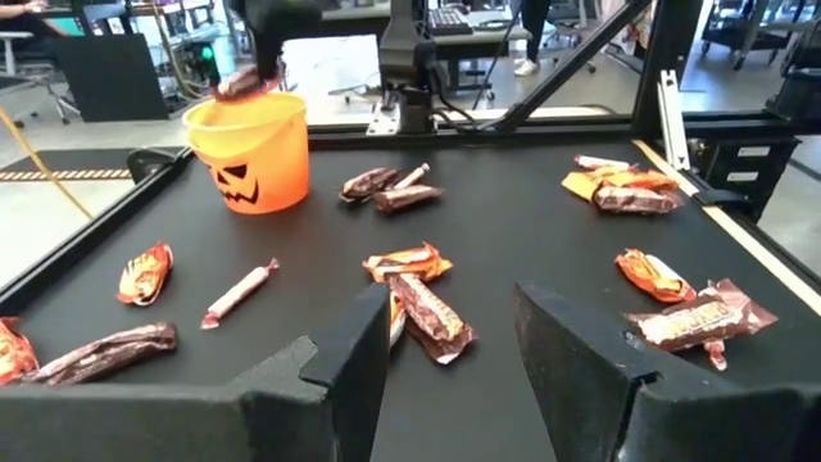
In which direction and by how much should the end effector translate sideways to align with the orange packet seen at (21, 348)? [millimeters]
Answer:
321 mm left.
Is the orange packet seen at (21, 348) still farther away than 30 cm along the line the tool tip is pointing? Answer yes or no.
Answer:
No
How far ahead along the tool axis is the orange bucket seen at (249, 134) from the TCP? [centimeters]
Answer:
The orange bucket seen at (249, 134): 36.3 cm.
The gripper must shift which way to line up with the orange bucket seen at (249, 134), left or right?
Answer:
Going by the photo, left.
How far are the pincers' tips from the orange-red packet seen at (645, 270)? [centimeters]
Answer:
That's about 32.7 cm.
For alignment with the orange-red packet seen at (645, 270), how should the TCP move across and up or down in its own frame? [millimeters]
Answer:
Shift 197 mm right and 100 mm down.
